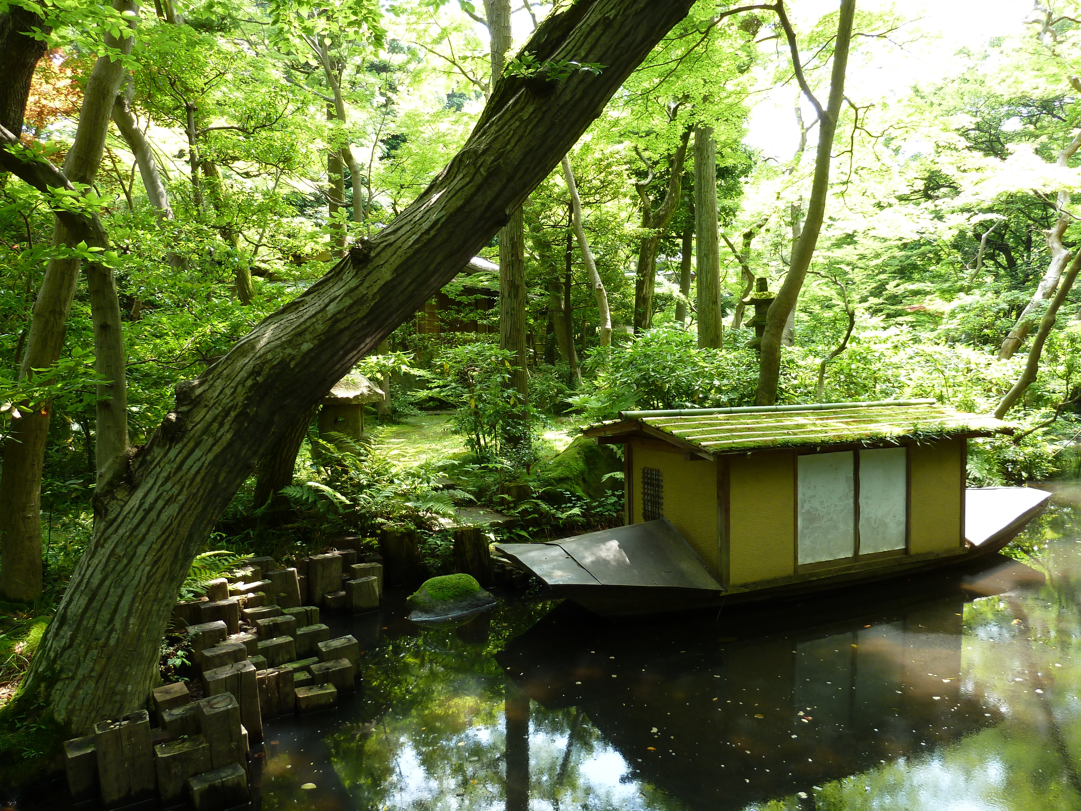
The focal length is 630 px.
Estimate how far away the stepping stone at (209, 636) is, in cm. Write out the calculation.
Endpoints: (192, 639), (226, 628)
Actual size ≈ 30.4 cm
Size in the image = √((226 - 192)² + (639 - 628)²) = 36 px
Distance from the camera = focal length × actual size / size in the image = 630 × 30.4 / 36 = 532.0 cm
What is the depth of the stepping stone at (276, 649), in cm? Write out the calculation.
Endpoints: (258, 653), (295, 644)
Actual size ≈ 32.9 cm
Size in the image = √((295 - 258)² + (653 - 644)²) = 38 px
Distance from the camera = focal length × actual size / size in the image = 630 × 32.9 / 38 = 545.4 cm
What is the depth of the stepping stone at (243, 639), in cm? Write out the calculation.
Endpoints: (228, 641), (258, 641)
Actual size ≈ 25.6 cm
Size in the image = 258 - 228 = 30 px
Distance from the camera = focal length × actual size / size in the image = 630 × 25.6 / 30 = 537.6 cm
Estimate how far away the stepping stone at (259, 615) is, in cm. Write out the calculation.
Endpoints: (242, 618), (280, 607)
Actual size ≈ 37.9 cm
Size in the image = √((280 - 242)² + (618 - 607)²) = 40 px
Distance from the camera = focal length × actual size / size in the image = 630 × 37.9 / 40 = 596.9 cm
